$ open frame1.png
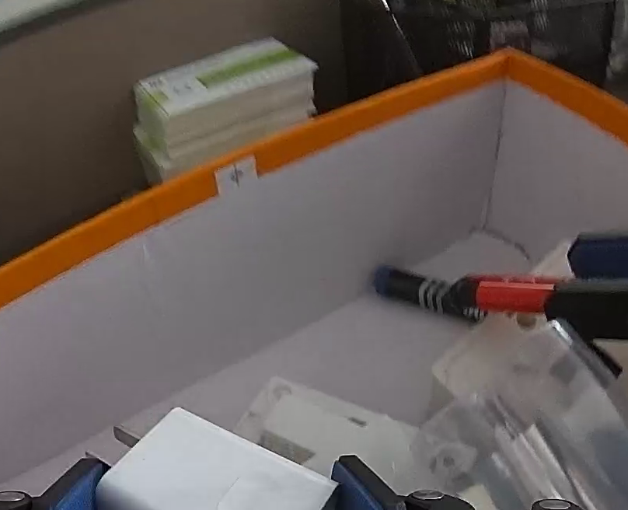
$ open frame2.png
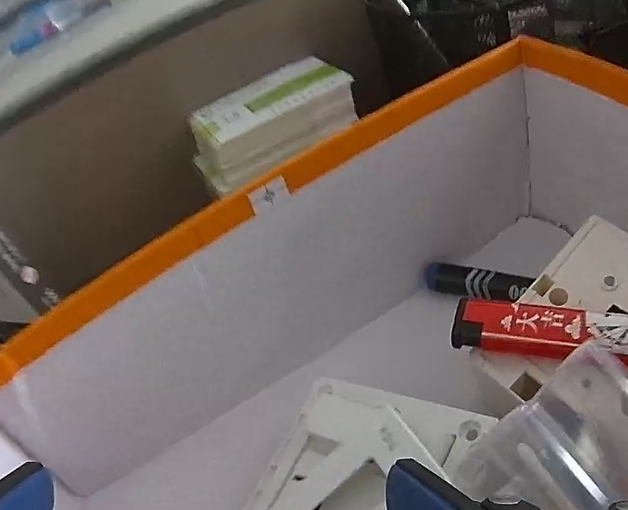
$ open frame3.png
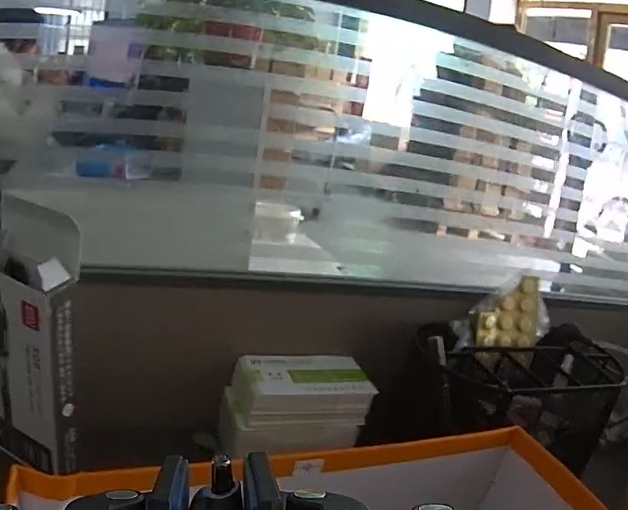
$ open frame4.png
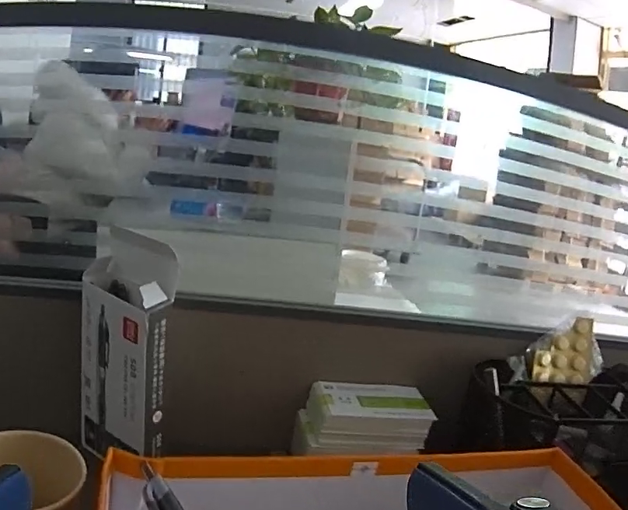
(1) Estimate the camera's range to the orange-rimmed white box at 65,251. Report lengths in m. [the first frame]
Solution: 0.166 m
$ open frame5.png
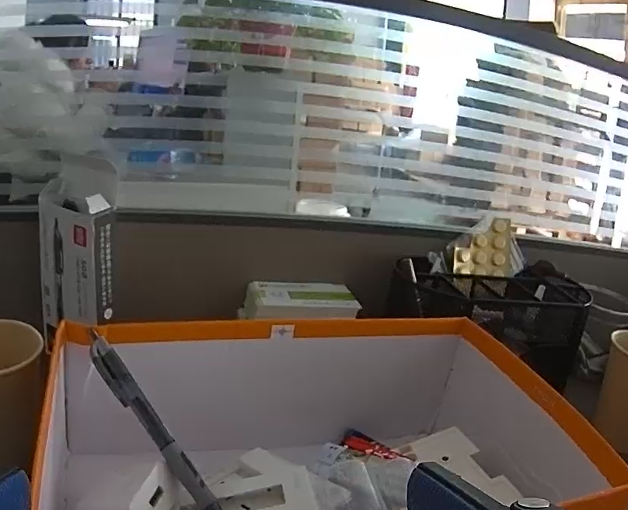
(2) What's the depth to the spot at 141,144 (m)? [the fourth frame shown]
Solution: 0.407 m
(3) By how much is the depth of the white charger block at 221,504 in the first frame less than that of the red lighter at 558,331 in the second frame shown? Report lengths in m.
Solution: 0.068 m
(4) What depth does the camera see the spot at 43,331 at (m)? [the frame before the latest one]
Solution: 0.414 m
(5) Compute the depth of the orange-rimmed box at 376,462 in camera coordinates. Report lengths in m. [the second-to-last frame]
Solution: 0.309 m
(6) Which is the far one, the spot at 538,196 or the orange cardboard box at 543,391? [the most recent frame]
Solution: the spot at 538,196
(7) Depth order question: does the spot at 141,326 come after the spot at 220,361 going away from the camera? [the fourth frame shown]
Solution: nope
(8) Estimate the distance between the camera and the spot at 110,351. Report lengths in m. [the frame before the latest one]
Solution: 0.382 m
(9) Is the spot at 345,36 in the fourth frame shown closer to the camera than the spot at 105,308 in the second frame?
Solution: nope
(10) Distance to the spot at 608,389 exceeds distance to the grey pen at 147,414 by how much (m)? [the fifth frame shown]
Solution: 0.161 m
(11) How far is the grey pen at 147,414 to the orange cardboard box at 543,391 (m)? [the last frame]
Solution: 0.239 m
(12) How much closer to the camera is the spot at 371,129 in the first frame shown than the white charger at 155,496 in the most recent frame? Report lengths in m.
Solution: 0.067 m
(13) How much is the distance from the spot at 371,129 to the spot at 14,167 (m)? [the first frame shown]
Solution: 0.212 m
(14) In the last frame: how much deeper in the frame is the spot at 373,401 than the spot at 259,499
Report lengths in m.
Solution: 0.122 m
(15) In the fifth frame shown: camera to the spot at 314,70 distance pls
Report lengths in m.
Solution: 0.496 m
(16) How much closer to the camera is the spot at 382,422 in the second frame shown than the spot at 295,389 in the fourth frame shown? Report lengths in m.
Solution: 0.273 m
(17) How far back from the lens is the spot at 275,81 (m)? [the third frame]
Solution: 0.377 m
